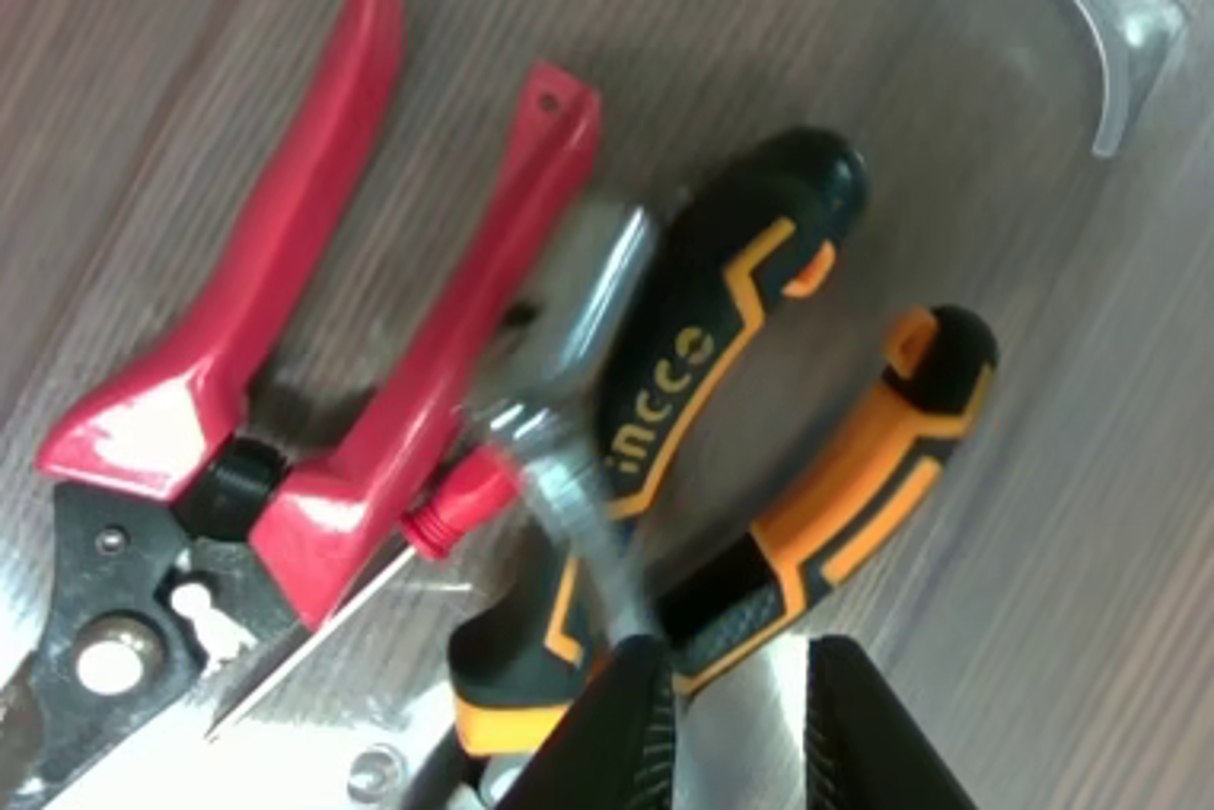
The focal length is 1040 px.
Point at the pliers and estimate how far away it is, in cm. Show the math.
Pixel: (218, 534)
Opposite edges: (88, 396), (358, 571)
Span in the image = sqrt((358 - 88)**2 + (571 - 396)**2) = 322 px
Real span ~ 4.8 cm
Distance = focal length * real span / span in the image = 1040 * 4.8 / 322 = 15.5 cm
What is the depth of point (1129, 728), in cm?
22.5
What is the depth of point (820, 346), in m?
0.197
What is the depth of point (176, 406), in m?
0.155
